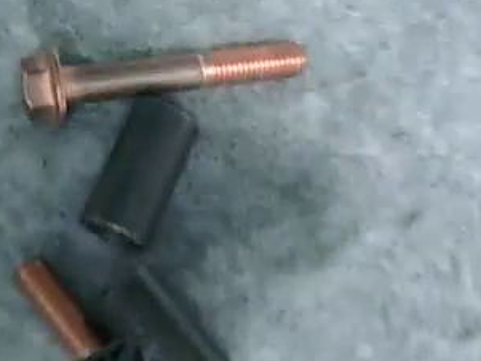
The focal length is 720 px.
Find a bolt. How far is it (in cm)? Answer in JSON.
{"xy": [157, 74], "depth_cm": 18.1}
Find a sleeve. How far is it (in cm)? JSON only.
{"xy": [139, 170], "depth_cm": 17.1}
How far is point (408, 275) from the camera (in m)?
0.187
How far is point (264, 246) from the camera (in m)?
0.183
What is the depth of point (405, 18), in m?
0.206
